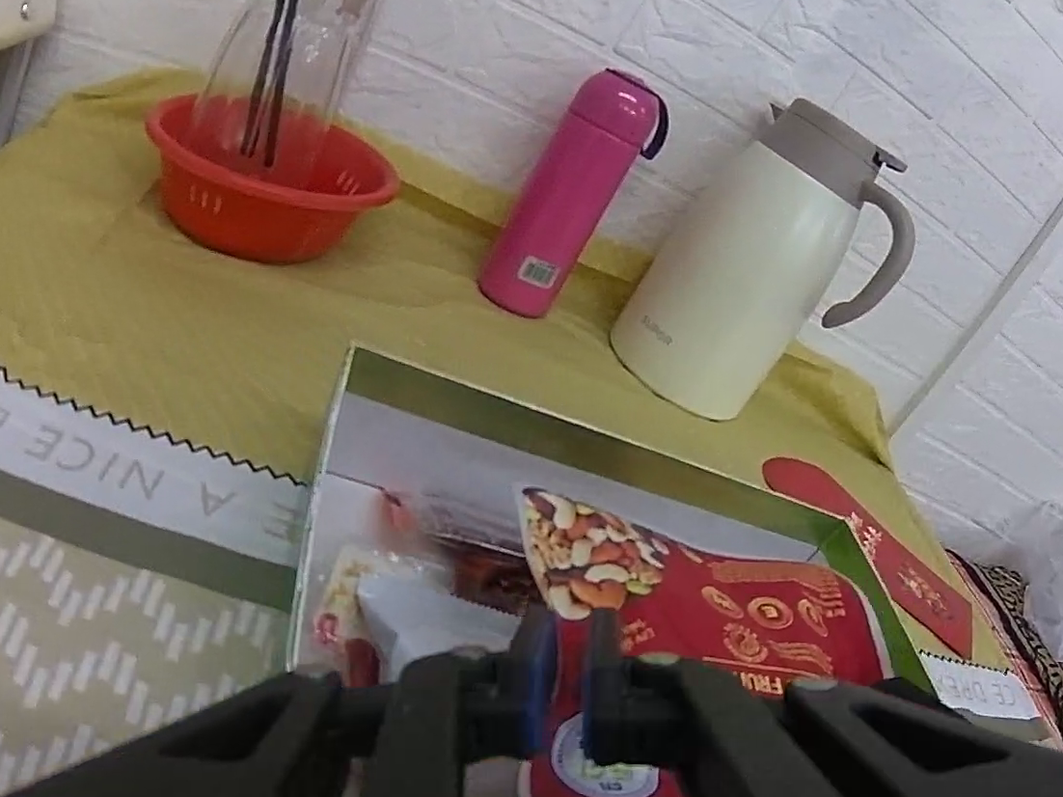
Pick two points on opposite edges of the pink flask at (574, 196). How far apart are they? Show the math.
Actual span ≈ 6.1 cm
Edges: (532, 170), (602, 214)
Span in the image = √((602 − 532)² + (214 − 170)²) = 83 px
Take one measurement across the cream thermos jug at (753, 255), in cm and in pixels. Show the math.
Actual span ≈ 14.7 cm
Edges: (692, 202), (836, 327)
Span in the image = √((836 − 692)² + (327 − 202)²) = 191 px
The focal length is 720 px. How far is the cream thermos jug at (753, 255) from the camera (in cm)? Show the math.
Distance = focal length × actual span ÷ span in the image = 720 × 14.7 ÷ 191 = 55.4 cm
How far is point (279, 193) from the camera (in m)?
0.357
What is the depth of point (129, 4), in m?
0.392
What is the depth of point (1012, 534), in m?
0.955
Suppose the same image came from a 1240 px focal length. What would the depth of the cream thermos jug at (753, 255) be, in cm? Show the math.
Distance = focal length × actual span ÷ span in the image = 1240 × 14.7 ÷ 191 = 95.4 cm
